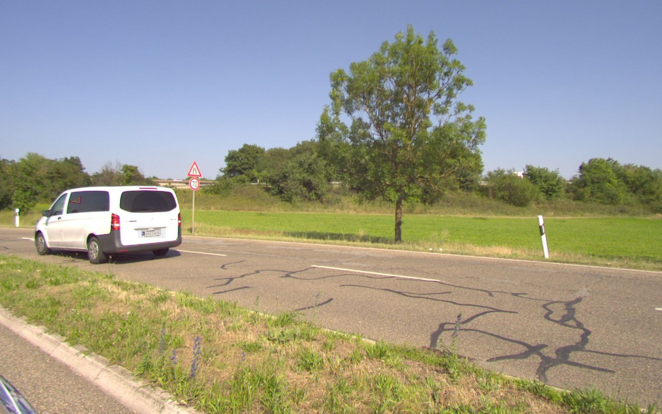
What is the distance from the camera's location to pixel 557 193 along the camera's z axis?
65.2m

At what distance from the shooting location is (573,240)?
21.9m

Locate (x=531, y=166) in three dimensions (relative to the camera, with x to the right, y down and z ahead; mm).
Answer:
(33823, -6637, 67946)

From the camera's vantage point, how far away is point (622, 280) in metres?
7.08

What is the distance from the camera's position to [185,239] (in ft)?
31.1

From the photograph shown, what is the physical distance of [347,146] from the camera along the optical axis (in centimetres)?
1386

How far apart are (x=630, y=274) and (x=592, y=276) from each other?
0.93m

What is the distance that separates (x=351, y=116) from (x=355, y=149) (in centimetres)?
140

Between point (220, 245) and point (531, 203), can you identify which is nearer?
point (220, 245)

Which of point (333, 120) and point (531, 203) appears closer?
point (333, 120)

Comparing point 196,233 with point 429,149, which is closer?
point 196,233

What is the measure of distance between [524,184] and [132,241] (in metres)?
60.8

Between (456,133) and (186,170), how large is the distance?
12172 millimetres

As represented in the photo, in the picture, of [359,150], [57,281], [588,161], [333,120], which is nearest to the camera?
[57,281]

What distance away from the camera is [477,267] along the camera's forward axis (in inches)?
341

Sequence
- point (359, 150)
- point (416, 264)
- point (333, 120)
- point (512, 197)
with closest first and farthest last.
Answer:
1. point (416, 264)
2. point (359, 150)
3. point (333, 120)
4. point (512, 197)

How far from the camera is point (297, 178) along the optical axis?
2352 inches

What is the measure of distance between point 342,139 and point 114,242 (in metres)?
8.21

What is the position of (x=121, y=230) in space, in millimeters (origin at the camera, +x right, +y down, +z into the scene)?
(-4575, 503, 8700)

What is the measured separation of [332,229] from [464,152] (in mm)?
13991

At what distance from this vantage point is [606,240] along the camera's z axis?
2224 cm

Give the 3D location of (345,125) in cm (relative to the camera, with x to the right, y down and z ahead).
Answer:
(54, -294, 1472)

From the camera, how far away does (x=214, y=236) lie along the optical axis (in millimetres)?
17040
